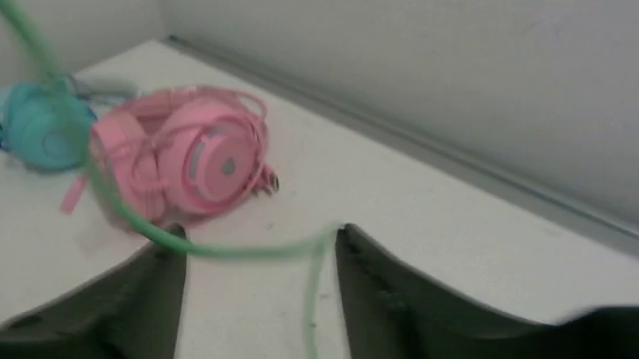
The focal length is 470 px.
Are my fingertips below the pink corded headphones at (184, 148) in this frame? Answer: yes
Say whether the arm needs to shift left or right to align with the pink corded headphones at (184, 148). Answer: left
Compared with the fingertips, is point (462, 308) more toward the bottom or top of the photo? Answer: bottom
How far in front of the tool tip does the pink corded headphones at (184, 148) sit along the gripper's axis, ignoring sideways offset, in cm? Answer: 18 centimetres
